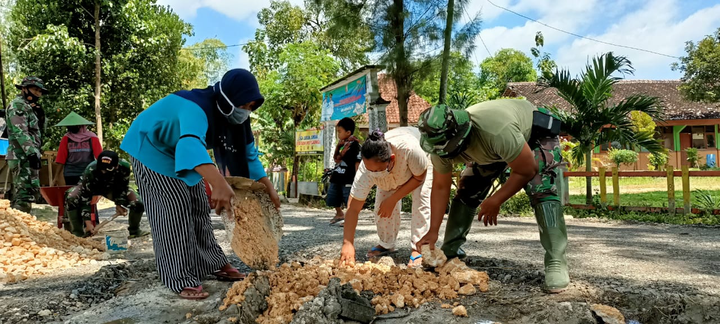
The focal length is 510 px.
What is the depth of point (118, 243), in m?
5.395
